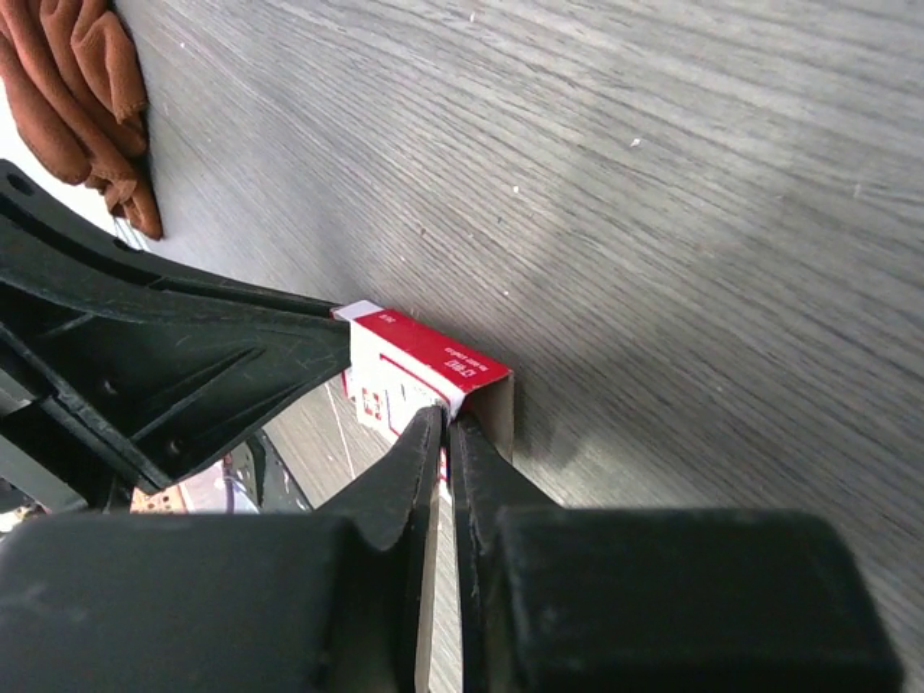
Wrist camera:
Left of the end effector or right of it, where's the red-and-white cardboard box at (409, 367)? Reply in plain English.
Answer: To center on the red-and-white cardboard box, the arm must translate left.
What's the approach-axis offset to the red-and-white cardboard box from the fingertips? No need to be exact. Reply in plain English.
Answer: The approach depth from the fingertips to the red-and-white cardboard box is about 14mm.
